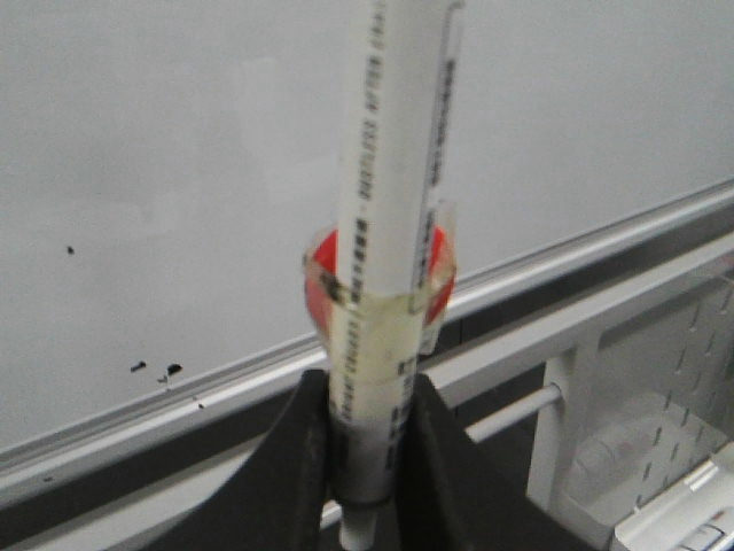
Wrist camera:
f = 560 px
What distance is the barrel located at (383, 287) from the camera at? Reply in plain English.
The distance between the lens and the barrel located at (383, 287) is 9.3 cm.
Which one is closer up, pixel (34, 264) or pixel (590, 378)? Reply in plain English.
Comparing pixel (34, 264) and pixel (590, 378), the smaller distance from the camera belongs to pixel (34, 264).
So how far away from us is pixel (213, 78) in this picture? Reply in plain English.
Pixel (213, 78) has a depth from the camera of 16.2 cm.
Is pixel (374, 398) located more distant from the camera compared to pixel (273, 324)? Return a boolean.
false
Is pixel (368, 279) less than 22 cm from the camera? Return a boolean.
true
How far off is pixel (692, 416) from whoever took this picture? Reply in plain English.
From where the picture was taken, pixel (692, 416) is about 50.5 cm away.
Estimate, in the real 3D scene, the distance from the barrel located at (383, 287) to pixel (374, 398). Reply in plain English.
In the real scene, the barrel located at (383, 287) and pixel (374, 398) are separated by 2.4 cm, point to point.
Q: distance between pixel (273, 324) and pixel (692, 416)? Reply in plain English.
The actual distance between pixel (273, 324) and pixel (692, 416) is close to 45.2 cm.
